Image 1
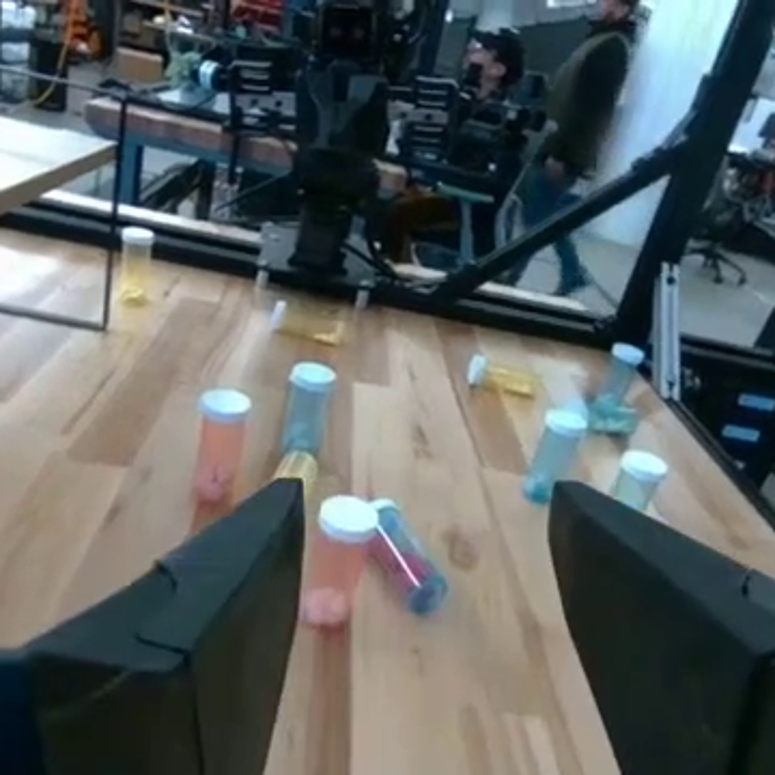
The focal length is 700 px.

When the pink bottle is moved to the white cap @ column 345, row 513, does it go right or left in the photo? right
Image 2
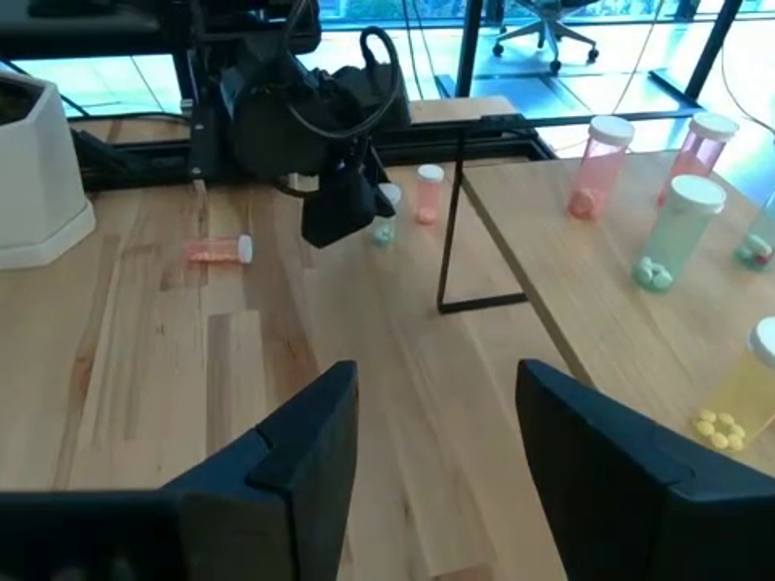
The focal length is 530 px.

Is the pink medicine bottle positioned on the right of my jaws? yep
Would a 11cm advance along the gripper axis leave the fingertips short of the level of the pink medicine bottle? yep
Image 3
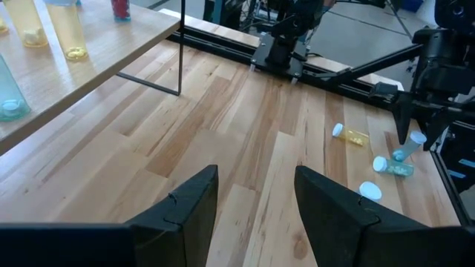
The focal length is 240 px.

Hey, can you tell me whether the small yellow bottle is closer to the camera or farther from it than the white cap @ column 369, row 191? farther
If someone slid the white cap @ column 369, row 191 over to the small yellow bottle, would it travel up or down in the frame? up
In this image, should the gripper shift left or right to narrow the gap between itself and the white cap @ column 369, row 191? right
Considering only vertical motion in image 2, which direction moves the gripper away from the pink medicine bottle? down
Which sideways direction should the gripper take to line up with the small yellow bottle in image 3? right
